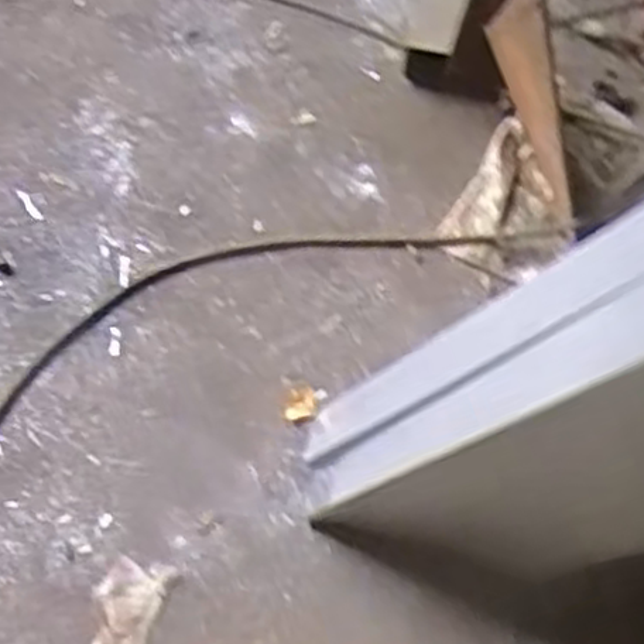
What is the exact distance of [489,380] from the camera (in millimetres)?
1097

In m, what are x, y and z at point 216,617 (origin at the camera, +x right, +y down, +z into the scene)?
(-0.144, 0.404, 1.422)

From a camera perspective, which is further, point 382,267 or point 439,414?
point 382,267

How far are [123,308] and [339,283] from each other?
0.353m

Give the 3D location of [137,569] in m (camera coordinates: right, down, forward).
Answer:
(-0.260, 0.349, 1.462)

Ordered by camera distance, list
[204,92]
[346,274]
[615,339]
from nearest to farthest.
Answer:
1. [615,339]
2. [346,274]
3. [204,92]

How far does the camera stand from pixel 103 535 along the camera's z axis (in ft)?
4.937

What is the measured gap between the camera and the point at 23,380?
160.8 centimetres

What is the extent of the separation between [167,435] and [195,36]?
814 millimetres

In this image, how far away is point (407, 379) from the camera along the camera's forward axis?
4.231 ft

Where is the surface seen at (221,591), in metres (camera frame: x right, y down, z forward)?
(-0.141, 0.374, 1.445)

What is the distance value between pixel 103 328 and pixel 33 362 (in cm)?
12.2

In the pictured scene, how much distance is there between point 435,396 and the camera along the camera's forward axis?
1.202 m

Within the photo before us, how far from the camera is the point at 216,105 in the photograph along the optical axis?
6.010 ft

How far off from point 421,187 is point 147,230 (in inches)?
19.81

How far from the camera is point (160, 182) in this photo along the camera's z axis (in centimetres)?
176.7

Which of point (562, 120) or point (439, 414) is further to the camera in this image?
point (562, 120)

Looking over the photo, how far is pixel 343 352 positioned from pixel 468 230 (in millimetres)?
288

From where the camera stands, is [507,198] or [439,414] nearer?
[439,414]

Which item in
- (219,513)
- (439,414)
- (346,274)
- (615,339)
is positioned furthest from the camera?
(346,274)

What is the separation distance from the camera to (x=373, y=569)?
144.0 cm

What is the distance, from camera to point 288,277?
1683 millimetres

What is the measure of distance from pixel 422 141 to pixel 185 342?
577 mm
